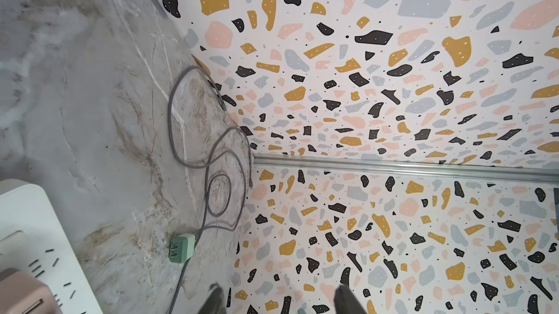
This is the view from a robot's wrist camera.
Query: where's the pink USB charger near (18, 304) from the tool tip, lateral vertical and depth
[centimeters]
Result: left: 18.5 / down: 7.5 / forward: 5.0
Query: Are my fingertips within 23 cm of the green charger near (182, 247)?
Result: No.
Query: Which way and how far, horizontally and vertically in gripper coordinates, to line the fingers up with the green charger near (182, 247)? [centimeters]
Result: left: 17.4 / down: 24.1
